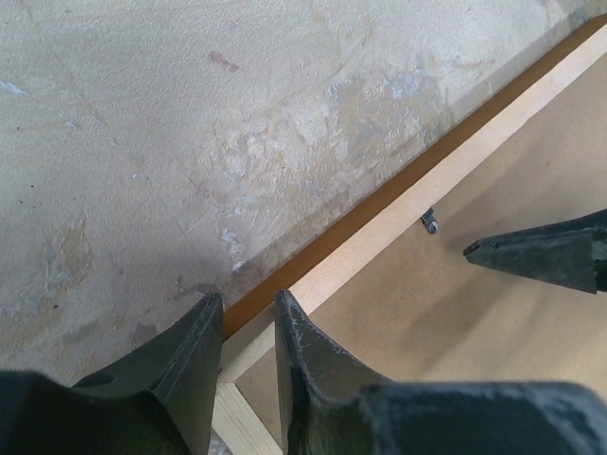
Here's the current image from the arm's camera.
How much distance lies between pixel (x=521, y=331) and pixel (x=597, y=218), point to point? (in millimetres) About 101mm, straight-line.
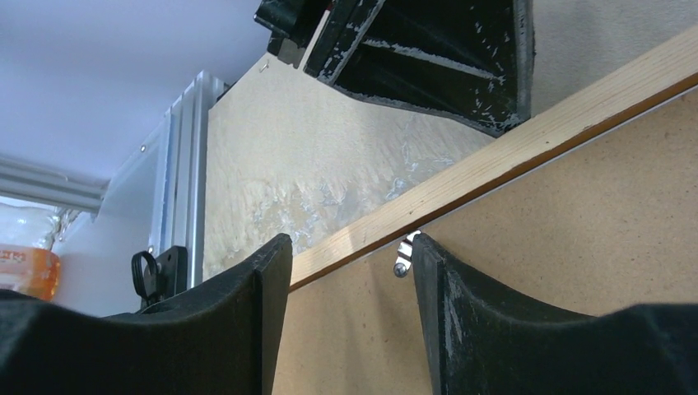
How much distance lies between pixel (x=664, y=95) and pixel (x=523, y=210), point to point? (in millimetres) About 53mm, straight-line.
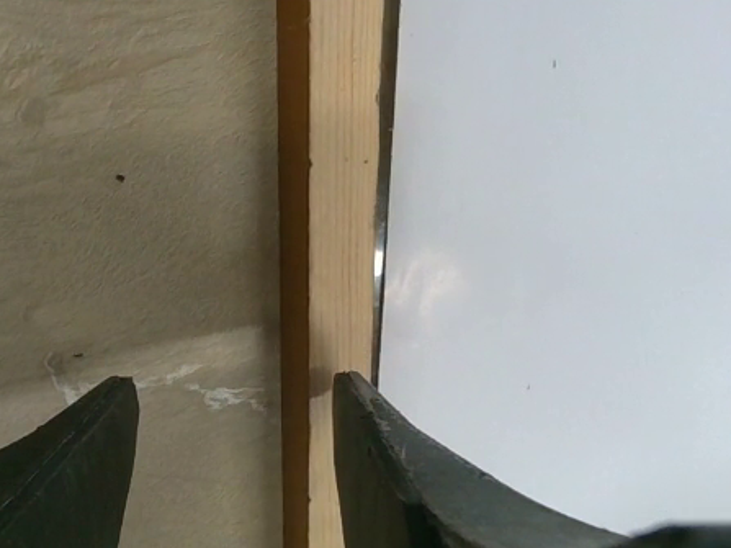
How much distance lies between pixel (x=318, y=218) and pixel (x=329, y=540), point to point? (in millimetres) About 83mm, straight-line.
